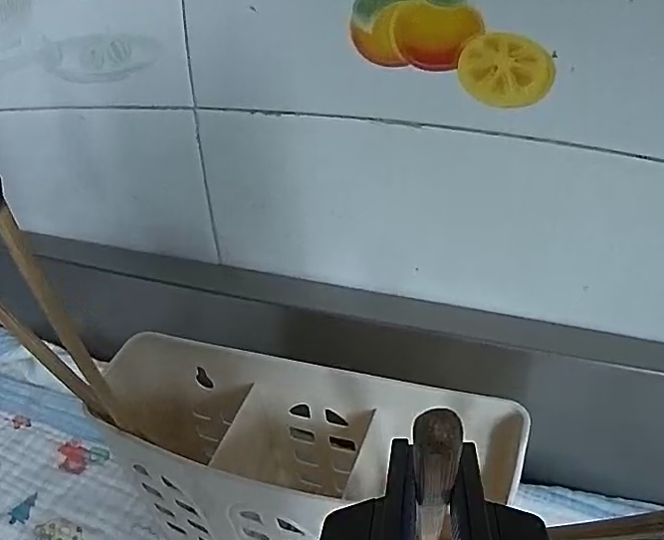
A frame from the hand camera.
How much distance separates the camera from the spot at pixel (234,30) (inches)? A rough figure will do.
12 in

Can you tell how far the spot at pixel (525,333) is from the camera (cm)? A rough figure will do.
33 cm

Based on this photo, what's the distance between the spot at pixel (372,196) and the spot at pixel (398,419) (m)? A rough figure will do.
0.12 m

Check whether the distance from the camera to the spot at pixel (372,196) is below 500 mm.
Yes

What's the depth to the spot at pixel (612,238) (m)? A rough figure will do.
0.29 m

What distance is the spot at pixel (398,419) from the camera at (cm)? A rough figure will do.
27 cm

